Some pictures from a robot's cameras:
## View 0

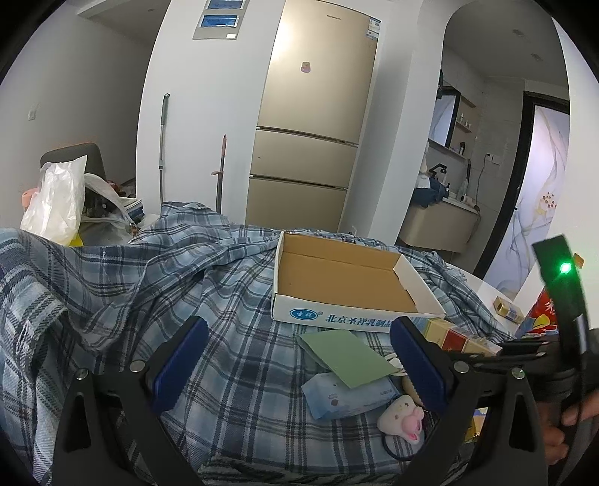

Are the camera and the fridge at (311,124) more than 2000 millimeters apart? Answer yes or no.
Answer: no
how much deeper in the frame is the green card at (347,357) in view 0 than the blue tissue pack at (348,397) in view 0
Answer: 44 millimeters
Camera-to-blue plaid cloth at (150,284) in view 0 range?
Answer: 234 millimeters
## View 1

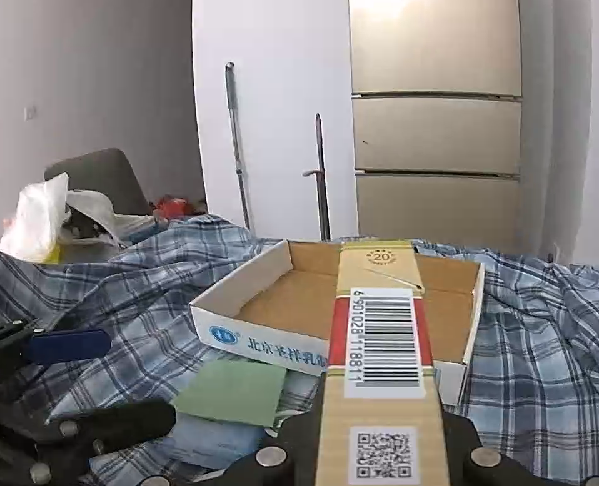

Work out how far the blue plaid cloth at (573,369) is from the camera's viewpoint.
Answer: 239 millimeters
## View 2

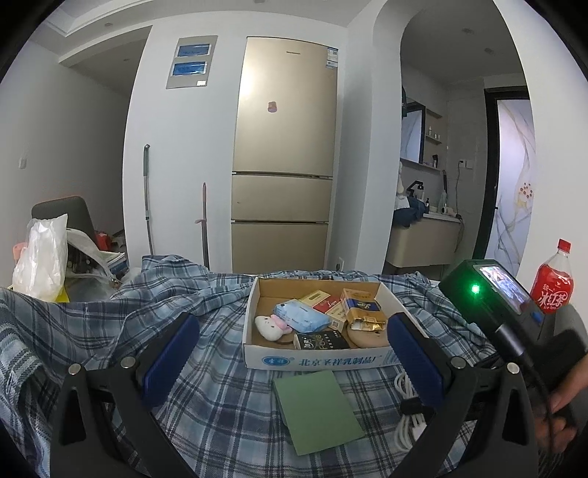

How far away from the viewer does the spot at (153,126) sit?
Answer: 1261 millimeters
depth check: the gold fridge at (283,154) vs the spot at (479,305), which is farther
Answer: the gold fridge at (283,154)
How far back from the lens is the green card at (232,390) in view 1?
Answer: 260 millimeters
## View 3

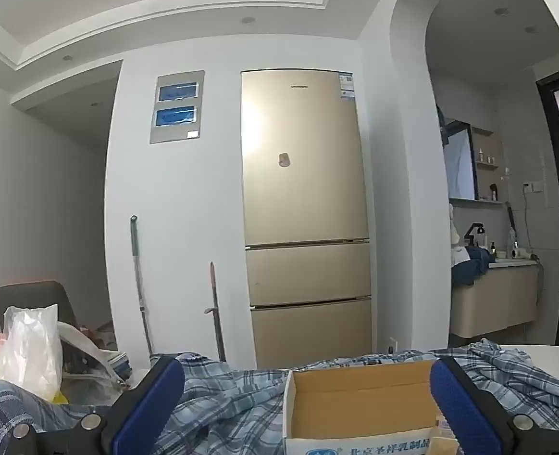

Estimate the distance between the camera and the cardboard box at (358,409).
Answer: 336 millimeters
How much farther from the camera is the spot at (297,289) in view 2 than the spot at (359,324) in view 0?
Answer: 142 millimeters
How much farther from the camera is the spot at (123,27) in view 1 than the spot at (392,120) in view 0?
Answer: 1503 millimeters
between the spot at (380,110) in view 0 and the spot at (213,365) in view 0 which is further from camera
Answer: the spot at (380,110) in view 0
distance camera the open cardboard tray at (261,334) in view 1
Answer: 301 millimeters
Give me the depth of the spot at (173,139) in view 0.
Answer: 1321 millimeters
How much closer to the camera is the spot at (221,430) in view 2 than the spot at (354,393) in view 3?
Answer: 227 millimeters
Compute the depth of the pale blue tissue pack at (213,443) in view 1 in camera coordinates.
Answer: 212 millimeters
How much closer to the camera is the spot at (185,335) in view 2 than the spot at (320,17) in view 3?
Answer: 1547 millimeters
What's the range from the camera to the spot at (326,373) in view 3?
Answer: 404 millimeters
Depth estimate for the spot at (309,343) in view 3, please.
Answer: 1187 millimeters
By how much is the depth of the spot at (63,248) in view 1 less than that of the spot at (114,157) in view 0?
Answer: 1669 millimeters
